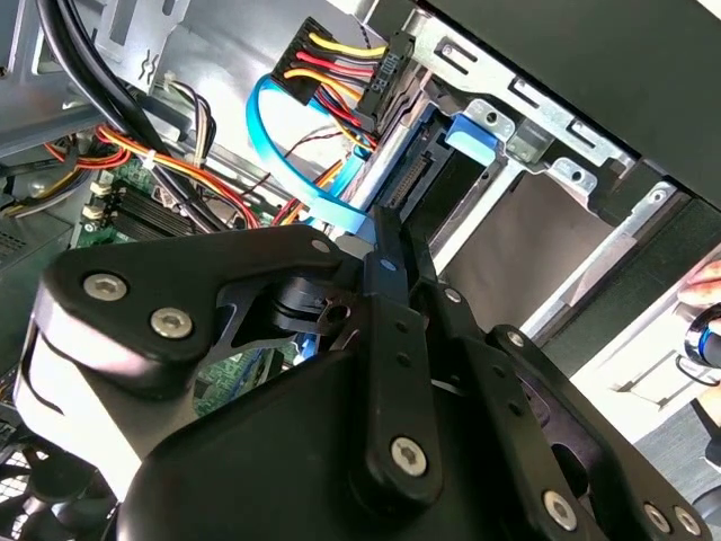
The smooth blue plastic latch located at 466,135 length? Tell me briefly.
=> Probably 16 millimetres.
